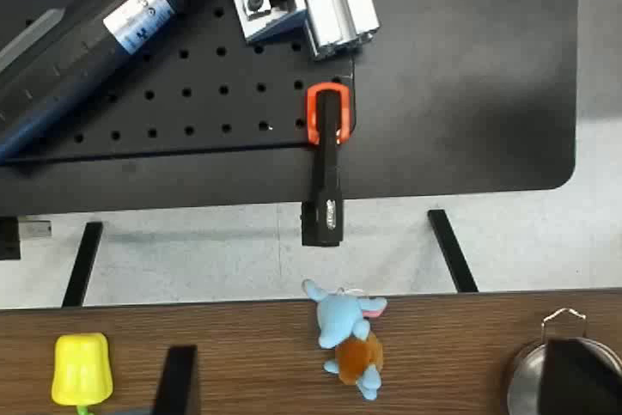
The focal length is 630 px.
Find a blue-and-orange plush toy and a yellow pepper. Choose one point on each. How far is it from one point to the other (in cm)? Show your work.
Blue-and-orange plush toy: at (348, 329), depth ≈ 52.1 cm
Yellow pepper: at (82, 370), depth ≈ 51.8 cm
Offset in the image plane ≈ 22.2 cm
Depth offset = 52.1 - 51.8 = 0.3 cm
Distance = sqrt(offset in the image plane^2 + depth offset^2) = sqrt(22.2^2 + 0.3^2) = 22.2 cm
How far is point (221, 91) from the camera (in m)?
0.453
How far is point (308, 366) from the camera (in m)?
0.550
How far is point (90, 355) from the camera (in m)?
0.522
